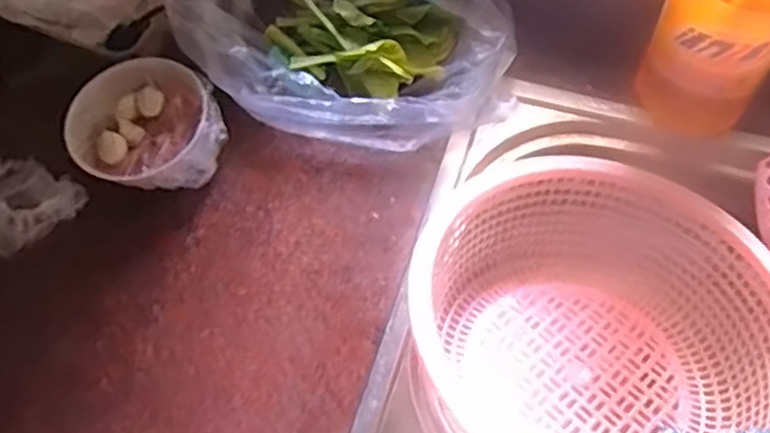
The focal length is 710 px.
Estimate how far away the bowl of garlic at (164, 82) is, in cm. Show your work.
Opposite edges: (62, 130), (227, 130)
Actual span ≈ 15.1 cm
Apparent span = 227 − 62 = 165 px
Distance from the camera = focal length × actual span / apparent span = 710 × 15.1 / 165 = 65.0 cm
